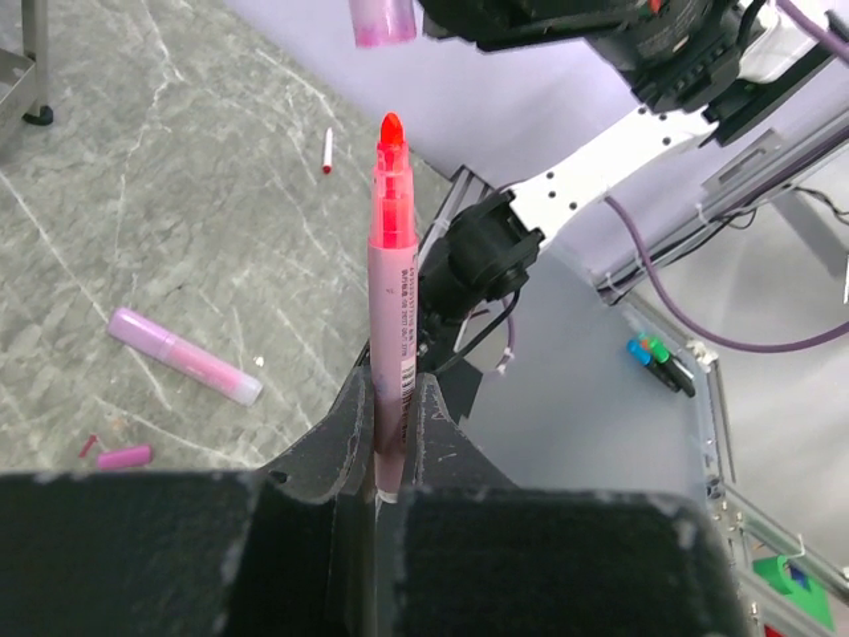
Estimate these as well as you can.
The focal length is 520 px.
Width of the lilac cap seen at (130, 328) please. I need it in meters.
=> 0.024 meters.
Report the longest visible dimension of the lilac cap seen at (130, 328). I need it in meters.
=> 0.041 meters.
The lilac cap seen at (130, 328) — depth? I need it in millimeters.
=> 373 millimeters.
